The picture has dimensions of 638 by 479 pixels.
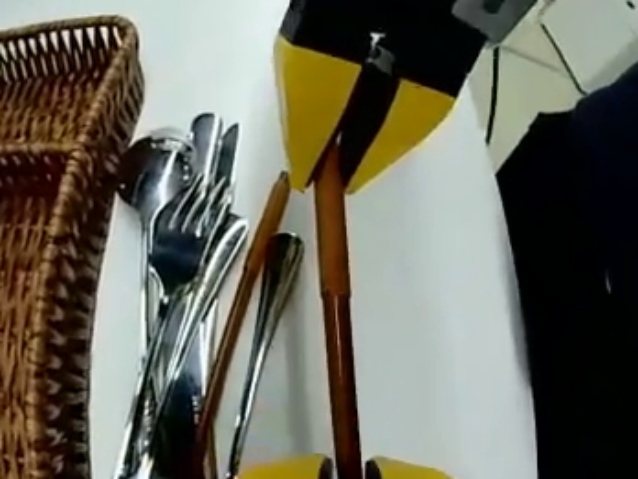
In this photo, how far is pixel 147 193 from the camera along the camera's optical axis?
0.188 m

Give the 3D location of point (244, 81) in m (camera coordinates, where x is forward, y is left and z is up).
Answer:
(0.245, 0.052, 0.107)

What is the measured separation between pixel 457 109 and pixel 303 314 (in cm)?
20.7

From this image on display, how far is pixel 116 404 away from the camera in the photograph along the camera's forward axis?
148 mm

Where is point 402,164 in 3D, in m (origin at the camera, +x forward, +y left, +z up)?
(0.243, -0.053, 0.049)

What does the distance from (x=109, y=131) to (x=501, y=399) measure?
25.7 cm

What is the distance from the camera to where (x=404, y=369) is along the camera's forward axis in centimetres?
18.5

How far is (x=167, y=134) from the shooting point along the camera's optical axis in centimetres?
21.2

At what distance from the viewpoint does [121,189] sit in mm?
187

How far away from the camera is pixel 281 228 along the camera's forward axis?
204 mm

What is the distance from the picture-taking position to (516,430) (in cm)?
18.3

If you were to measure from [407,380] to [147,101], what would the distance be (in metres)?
0.228

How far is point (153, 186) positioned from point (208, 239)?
0.045 metres

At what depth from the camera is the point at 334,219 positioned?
0.124m

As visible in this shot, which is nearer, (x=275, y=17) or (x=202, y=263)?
(x=202, y=263)

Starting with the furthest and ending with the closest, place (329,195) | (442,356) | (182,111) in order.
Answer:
1. (182,111)
2. (442,356)
3. (329,195)

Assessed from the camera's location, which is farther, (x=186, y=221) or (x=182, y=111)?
(x=182, y=111)

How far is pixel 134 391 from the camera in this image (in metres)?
0.150

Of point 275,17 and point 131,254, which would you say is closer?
point 131,254

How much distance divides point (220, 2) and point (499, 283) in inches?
12.28

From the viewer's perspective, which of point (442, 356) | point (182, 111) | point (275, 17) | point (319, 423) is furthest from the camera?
point (275, 17)

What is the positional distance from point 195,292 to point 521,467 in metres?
0.204

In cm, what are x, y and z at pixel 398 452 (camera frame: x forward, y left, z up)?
(16.6, -3.8, -10.4)
